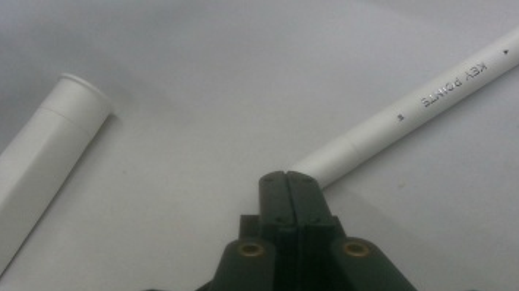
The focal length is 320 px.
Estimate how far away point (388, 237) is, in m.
0.106
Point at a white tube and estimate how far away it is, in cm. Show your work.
Location: (399, 119)
Opposite edges: (427, 83), (444, 109)
Size in the image = √((444 − 427)² + (109 − 83)²) = 31 px
Physical size ≈ 1.2 cm
Distance = focal length × physical size ÷ size in the image = 320 × 1.2 ÷ 31 = 12.4 cm
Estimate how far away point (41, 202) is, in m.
0.131
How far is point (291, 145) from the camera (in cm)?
13.0
